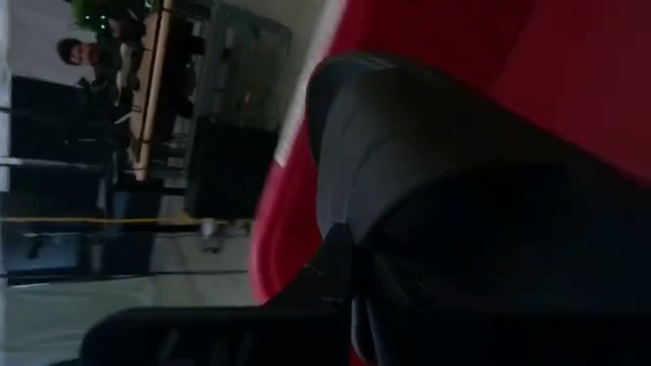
Verify: the spot at pixel (239, 283) has smaller depth from the camera than the spot at pixel (305, 222). Answer in JSON. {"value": false}
I'm checking: the spot at pixel (47, 173) further than 1 m from the camera? Answer in JSON. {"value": true}
Depth estimate for the spot at pixel (479, 90), please. Measure in meters. Answer in JSON. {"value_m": 0.31}
how far away is the spot at pixel (222, 284) from the camera in this shot
Measure in meters. Answer in JSON. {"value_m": 2.64}
Judging from the image, how far is the spot at pixel (134, 261) from the spot at pixel (479, 90) (meters)? Answer in JSON. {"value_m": 3.41}
